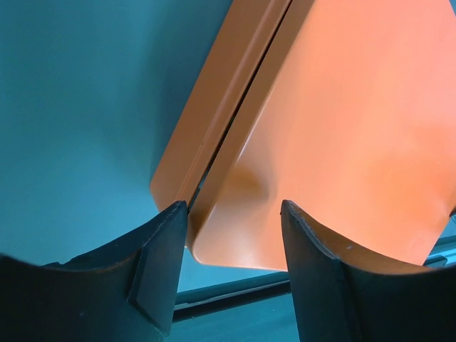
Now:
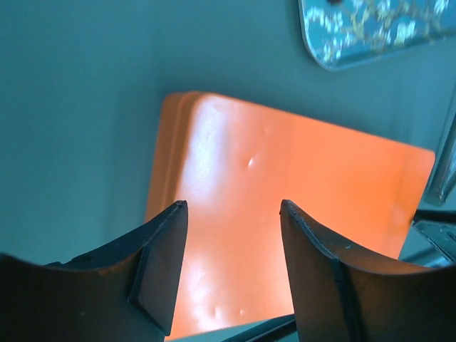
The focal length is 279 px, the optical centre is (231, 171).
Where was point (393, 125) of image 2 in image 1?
out of view
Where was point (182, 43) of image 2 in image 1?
out of view
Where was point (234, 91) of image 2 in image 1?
out of view
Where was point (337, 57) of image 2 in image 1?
out of view
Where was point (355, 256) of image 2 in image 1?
on the gripper
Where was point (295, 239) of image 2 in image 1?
on the gripper
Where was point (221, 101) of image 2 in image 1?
out of view
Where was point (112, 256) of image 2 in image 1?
on the gripper
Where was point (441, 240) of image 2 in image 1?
out of view
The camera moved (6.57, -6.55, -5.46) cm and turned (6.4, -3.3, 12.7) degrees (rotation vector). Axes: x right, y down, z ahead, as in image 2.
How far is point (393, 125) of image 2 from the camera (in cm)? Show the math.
Match in image 1: out of view, so can't triangulate
Depth by eye: about 40.8 cm
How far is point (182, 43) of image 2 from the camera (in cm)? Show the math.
Match in image 1: out of view, so can't triangulate
Depth by eye: about 24.3 cm
